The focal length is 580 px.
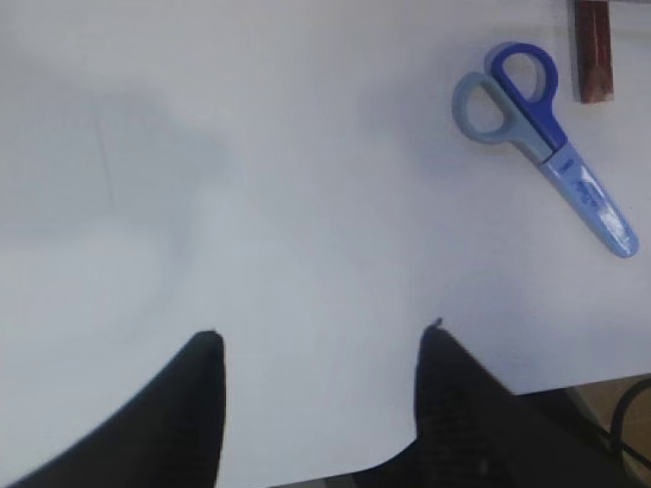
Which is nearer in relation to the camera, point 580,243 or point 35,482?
point 35,482

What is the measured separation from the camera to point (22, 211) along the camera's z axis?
259mm

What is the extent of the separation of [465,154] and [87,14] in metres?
0.19

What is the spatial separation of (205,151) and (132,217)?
0.147 ft

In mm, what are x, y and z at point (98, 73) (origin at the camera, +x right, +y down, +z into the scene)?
(-102, -77, 258)

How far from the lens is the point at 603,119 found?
11.84 inches

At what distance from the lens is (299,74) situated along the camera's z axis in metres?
0.27

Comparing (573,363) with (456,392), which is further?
(573,363)

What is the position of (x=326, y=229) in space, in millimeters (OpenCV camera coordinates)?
(1, -7, 283)

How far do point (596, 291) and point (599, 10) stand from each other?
0.458 feet

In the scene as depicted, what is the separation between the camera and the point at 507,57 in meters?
0.28

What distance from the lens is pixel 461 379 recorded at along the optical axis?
9.8 centimetres

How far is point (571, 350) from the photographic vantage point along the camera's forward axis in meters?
0.31

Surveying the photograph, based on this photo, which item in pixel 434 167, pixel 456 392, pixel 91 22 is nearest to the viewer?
pixel 456 392

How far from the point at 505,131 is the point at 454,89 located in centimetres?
3.2

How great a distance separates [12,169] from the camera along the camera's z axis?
10.11 inches

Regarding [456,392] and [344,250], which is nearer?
[456,392]

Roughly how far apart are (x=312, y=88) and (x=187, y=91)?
5.8cm

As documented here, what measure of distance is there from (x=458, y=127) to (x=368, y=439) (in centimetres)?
16.1

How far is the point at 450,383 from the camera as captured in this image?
97 mm

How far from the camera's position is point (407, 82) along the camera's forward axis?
28.2 centimetres

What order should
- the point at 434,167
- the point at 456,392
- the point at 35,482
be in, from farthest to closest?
the point at 434,167 → the point at 456,392 → the point at 35,482

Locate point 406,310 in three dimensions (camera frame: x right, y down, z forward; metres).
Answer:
(0.040, 0.033, 0.294)
